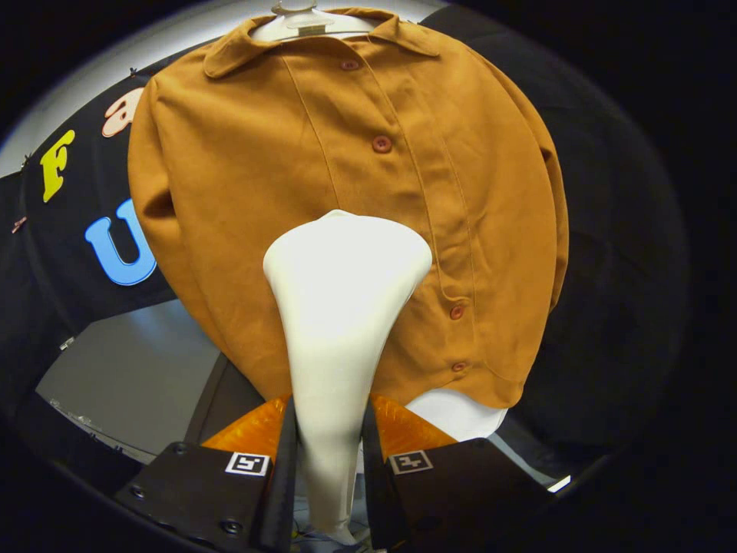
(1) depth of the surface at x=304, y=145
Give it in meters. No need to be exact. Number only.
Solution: 0.16
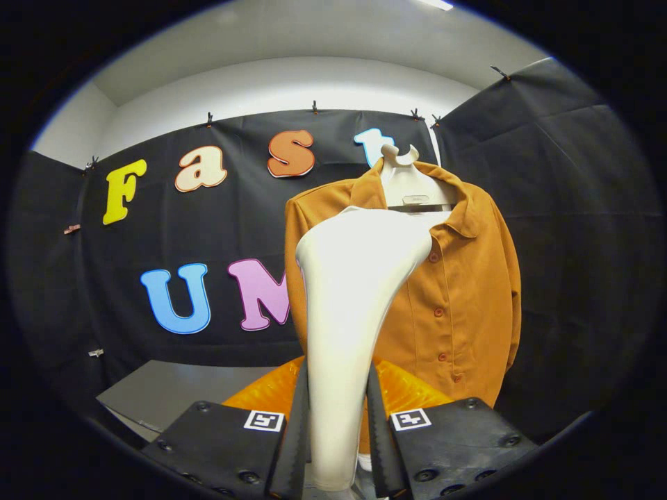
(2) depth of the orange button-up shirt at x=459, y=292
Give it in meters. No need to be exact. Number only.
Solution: 0.32
